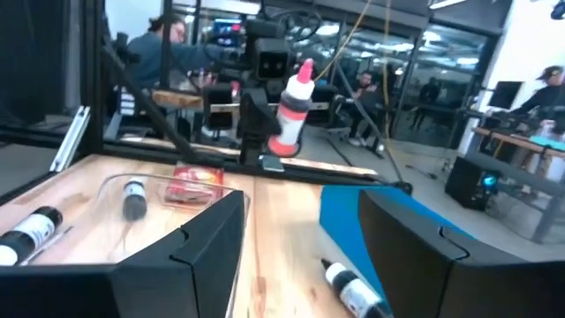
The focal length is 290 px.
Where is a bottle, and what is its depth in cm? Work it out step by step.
Location: (24, 238)
Edge pixels: (19, 223), (37, 247)
Apparent size = sqrt((37 - 19)^2 + (247 - 223)^2) = 30 px
Real size ≈ 3.5 cm
Distance = focal length * real size / apparent size = 290 * 3.5 / 30 = 33.8 cm
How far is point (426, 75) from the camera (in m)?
4.644
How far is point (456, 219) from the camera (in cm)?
279.2
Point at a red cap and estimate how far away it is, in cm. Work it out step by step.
Location: (305, 73)
Edge pixels: (303, 83), (306, 60)
Apparent size = sqrt((306 - 303)^2 + (83 - 60)^2) = 23 px
Real size ≈ 2.4 cm
Distance = focal length * real size / apparent size = 290 * 2.4 / 23 = 30.3 cm
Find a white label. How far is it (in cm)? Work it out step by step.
Location: (38, 226)
Edge pixels: (25, 219), (46, 240)
Apparent size = sqrt((46 - 25)^2 + (240 - 219)^2) = 30 px
Real size ≈ 3.4 cm
Distance = focal length * real size / apparent size = 290 * 3.4 / 30 = 32.9 cm
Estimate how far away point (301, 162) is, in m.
0.856
